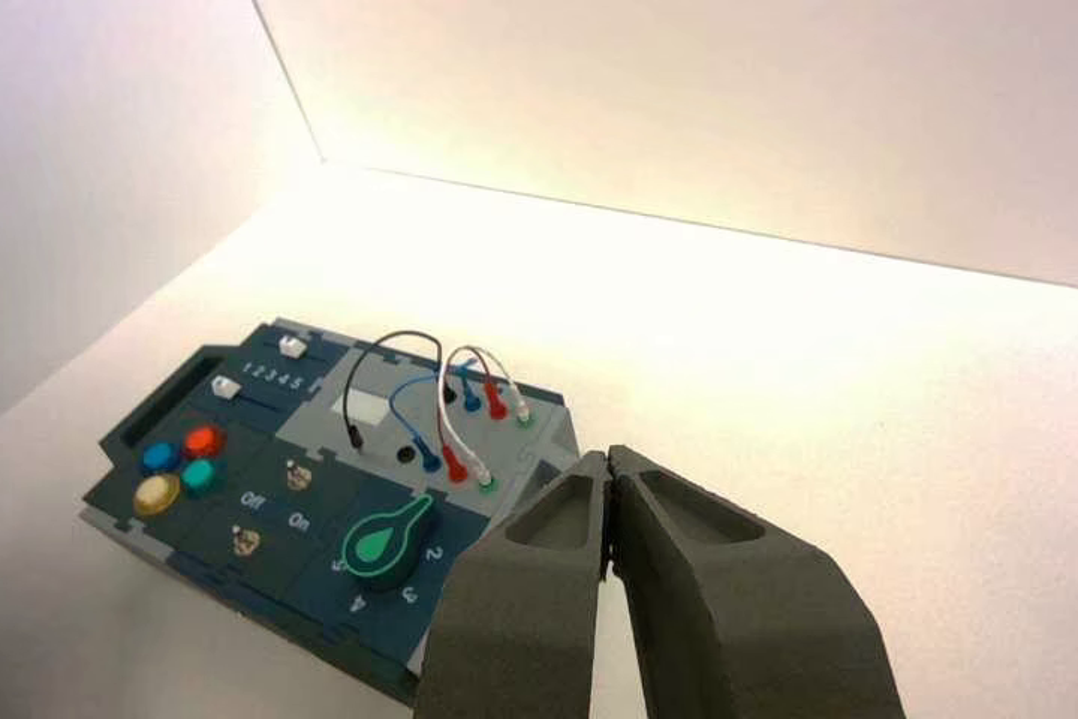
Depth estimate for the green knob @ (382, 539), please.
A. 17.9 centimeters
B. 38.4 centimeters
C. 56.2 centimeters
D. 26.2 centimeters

B

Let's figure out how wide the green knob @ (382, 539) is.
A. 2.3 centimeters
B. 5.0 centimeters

B

